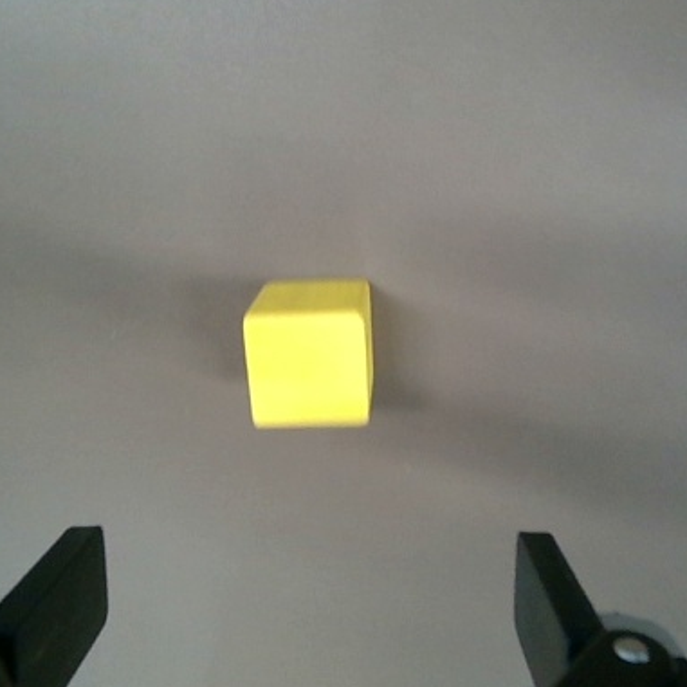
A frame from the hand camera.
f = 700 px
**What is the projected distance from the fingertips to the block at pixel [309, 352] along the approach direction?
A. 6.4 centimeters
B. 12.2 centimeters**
B

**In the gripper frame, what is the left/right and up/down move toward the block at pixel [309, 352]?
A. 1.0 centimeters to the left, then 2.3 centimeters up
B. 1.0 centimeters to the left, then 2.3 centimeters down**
A

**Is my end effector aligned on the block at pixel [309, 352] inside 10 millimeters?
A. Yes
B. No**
B

